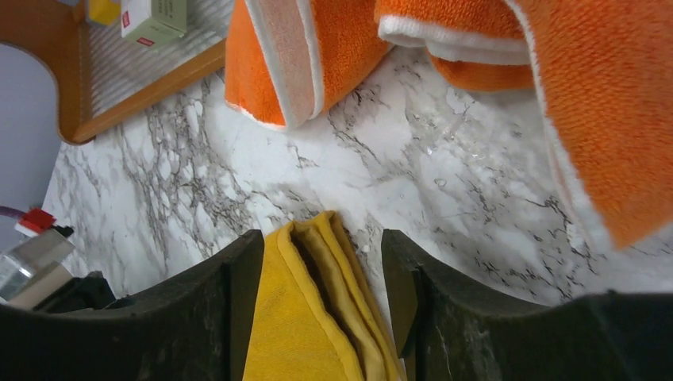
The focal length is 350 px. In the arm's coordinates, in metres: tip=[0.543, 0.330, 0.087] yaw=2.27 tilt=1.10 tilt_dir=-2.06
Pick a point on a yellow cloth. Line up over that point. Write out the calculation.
Yellow cloth: pixel (321, 340)
Where the gripper would land: (392, 232)
Gap right in the picture: about -0.052 m
Gap up in the picture: about -0.071 m
Picture right, in the arm's axes = (cos(yaw), sin(yaw)) = (cos(2.27), sin(2.27)) = (-0.644, 0.765)
Picture up, in the arm's axes = (-sin(yaw), cos(yaw)) = (-0.765, -0.644)
Move = gap right * picture right + gap up * picture up = -0.052 * (-0.644, 0.765) + (-0.071) * (-0.765, -0.644) = (0.088, 0.006) m
Target = tip + move = (0.543, 0.330) + (0.088, 0.006) = (0.631, 0.336) m
Length of the move = sqrt(0.088^2 + 0.006^2) = 0.088 m
Lined up before moving (within 0.02 m)? 0.088 >= 0.02, so no
